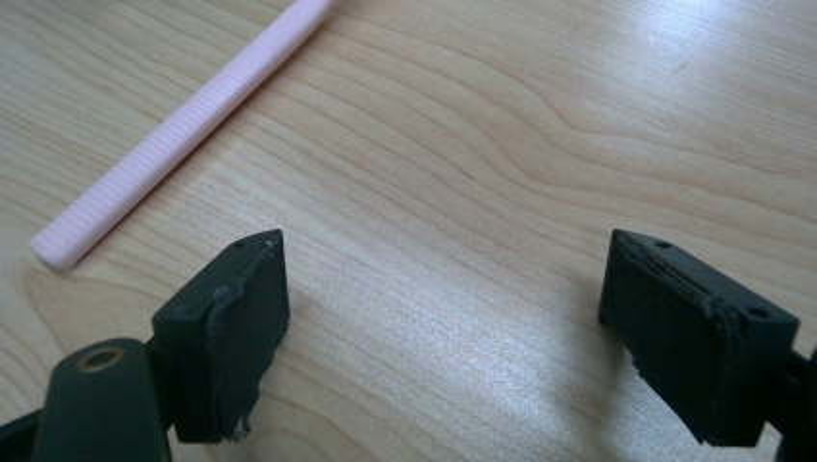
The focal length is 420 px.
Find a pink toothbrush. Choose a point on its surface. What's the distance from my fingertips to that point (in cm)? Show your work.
Where the fingertips would meet: pixel (440, 254), depth ≈ 11.2 cm
Pink toothbrush: pixel (85, 220), depth ≈ 10.9 cm
Forward = object depth - fingertip depth = 10.9 - 11.2 = -0.3 cm
Right of the fingertips ≈ -9.4 cm
Down from the fingertips ≈ -0.9 cm
Distance = √(forward² + right² + down²) = √((-0.3)² + (-9.4)² + (-0.9)²) = 9.4 cm
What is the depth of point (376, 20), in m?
0.161
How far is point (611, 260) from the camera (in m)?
0.084
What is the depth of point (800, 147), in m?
0.129
